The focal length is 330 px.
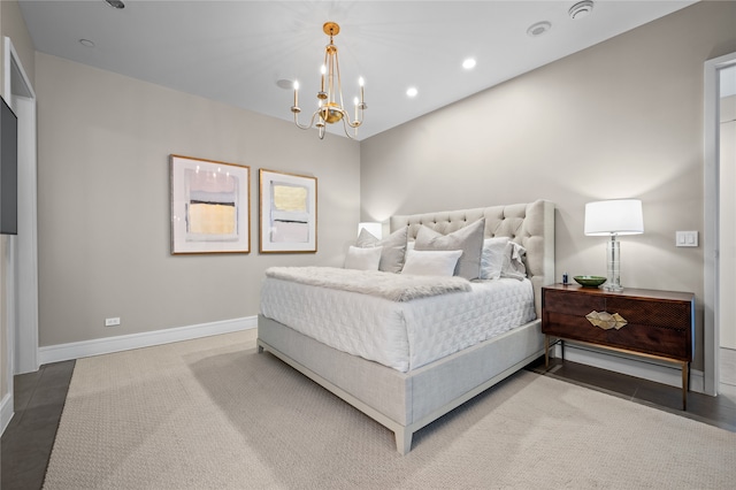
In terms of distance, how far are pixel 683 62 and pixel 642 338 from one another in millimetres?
2068

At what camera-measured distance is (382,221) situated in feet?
16.5

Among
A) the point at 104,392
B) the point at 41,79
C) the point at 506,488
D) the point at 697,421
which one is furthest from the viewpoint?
the point at 41,79

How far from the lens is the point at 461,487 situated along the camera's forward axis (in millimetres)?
1419

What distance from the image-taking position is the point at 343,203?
17.1ft

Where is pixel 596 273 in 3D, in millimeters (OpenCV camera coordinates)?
(2004, 247, 2877)

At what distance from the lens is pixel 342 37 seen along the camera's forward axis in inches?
109

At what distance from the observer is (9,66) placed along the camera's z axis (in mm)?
2133

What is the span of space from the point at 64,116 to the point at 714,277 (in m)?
5.48

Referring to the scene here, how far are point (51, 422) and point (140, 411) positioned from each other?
0.46 m

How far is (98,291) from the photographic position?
3.22 metres

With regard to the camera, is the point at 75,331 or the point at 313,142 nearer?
the point at 75,331

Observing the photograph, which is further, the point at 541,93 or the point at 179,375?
the point at 541,93

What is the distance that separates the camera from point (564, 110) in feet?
10.1

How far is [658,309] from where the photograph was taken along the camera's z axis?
2164mm

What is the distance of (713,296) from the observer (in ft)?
7.47

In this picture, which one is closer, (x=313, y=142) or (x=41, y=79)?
(x=41, y=79)

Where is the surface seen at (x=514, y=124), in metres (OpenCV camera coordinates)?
(1.54, -1.26, 3.44)

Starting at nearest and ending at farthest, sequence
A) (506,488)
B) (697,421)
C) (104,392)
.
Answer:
(506,488), (697,421), (104,392)

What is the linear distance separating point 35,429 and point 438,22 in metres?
3.80

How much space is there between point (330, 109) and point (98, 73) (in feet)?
8.58

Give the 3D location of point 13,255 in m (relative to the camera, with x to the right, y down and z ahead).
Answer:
(-2.64, 0.08, 2.44)

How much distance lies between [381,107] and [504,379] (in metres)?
3.33
